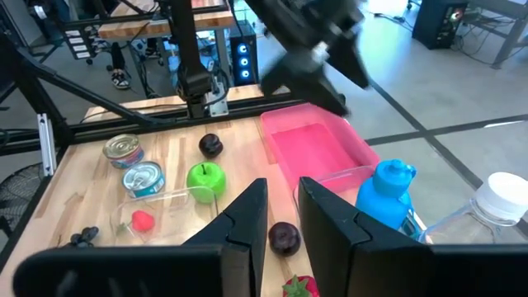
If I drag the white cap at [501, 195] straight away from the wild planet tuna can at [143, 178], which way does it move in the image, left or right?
right
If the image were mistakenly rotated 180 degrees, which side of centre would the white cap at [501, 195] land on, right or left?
left
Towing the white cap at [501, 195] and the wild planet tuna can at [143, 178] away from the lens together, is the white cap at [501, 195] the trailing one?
yes
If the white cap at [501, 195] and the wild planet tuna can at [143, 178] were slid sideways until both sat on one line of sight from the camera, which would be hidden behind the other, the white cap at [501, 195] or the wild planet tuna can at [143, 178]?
the wild planet tuna can
